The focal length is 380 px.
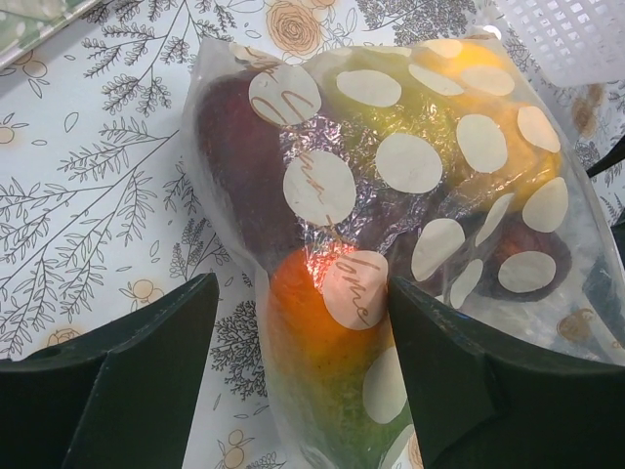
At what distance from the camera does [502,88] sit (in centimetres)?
19.7

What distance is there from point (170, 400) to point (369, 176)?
0.330ft

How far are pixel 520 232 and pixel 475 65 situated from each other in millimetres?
92

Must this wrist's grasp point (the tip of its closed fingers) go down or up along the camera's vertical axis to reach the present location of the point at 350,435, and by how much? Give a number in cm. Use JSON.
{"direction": "down", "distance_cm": 5.5}

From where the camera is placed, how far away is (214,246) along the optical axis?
21.7cm

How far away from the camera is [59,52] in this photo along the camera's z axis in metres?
0.193

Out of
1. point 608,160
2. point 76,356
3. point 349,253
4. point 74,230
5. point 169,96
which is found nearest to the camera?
point 76,356

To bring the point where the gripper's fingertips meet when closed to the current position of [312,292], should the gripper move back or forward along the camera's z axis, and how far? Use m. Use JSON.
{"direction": "back", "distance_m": 0.021}

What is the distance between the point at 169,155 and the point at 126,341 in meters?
0.150

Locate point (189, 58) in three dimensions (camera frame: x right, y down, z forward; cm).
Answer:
(-6.7, -10.5, 22.1)

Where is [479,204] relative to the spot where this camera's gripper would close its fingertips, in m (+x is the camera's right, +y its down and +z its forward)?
(0.077, -0.032, 0.016)

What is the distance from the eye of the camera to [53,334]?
0.181 meters

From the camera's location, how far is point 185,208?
21.3cm

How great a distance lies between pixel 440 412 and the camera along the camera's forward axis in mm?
93

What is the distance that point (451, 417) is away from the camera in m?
0.086

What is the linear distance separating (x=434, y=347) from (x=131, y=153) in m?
0.180

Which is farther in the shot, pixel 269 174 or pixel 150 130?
pixel 150 130

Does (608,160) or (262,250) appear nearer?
(262,250)

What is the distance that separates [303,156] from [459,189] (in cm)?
7.0

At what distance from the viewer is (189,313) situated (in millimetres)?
117

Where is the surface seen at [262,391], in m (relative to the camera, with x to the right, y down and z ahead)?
(-0.025, 0.089, 0.222)

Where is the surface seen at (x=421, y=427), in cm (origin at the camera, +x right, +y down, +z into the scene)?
(3.3, 5.4, 10.8)

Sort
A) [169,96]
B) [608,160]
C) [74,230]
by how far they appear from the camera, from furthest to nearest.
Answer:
[608,160]
[169,96]
[74,230]

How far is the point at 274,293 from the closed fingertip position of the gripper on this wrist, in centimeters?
2.0

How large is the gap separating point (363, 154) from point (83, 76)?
6.11 inches

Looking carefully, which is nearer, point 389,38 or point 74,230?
point 74,230

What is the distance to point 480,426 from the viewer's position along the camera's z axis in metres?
0.072
